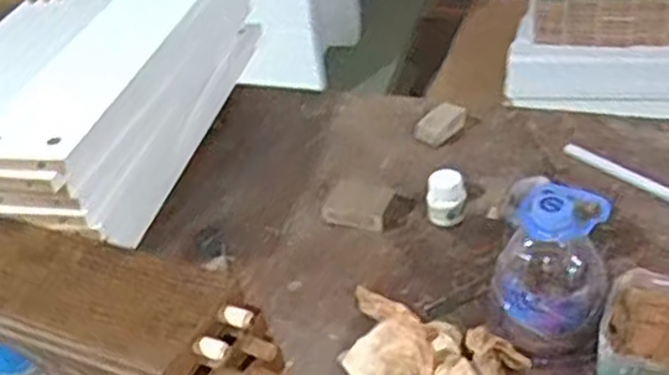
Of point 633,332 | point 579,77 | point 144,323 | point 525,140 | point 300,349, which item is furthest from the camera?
point 579,77

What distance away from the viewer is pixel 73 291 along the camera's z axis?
396mm

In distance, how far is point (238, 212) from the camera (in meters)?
0.909

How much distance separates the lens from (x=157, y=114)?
982 millimetres

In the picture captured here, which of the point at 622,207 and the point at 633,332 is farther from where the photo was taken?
the point at 622,207

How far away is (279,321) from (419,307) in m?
0.132

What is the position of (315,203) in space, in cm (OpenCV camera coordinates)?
(-2.1, 1.8, 91.9)

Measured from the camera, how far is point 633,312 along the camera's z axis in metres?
0.679

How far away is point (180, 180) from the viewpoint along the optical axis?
39.95 inches

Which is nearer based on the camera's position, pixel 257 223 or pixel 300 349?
pixel 300 349

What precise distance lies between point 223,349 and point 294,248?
502 millimetres

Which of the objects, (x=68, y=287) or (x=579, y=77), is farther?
(x=579, y=77)

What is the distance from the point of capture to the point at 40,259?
0.423 meters

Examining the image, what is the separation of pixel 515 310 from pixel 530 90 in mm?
1355

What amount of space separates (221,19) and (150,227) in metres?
0.287

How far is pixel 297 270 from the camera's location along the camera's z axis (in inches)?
33.05

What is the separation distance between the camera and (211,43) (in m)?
1.046

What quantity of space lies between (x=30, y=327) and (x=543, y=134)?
0.710 meters

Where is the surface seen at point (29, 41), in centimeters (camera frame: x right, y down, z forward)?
(-48.2, -23.1, 129.9)

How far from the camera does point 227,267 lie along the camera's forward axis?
0.838 meters

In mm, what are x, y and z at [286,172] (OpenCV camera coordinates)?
(-56, -17, 976)

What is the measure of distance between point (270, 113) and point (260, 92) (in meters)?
0.056

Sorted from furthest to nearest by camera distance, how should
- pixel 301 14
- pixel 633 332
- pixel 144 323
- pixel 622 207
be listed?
1. pixel 301 14
2. pixel 622 207
3. pixel 633 332
4. pixel 144 323
